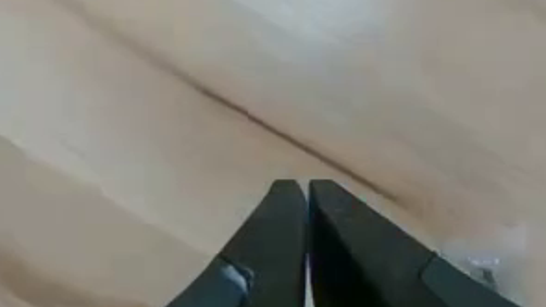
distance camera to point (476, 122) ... 138 mm
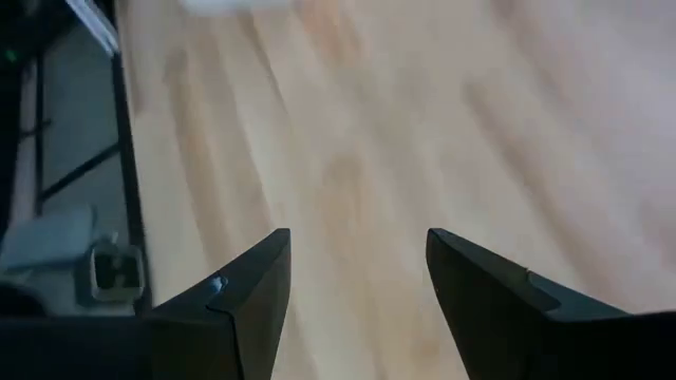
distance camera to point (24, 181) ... 2016 mm
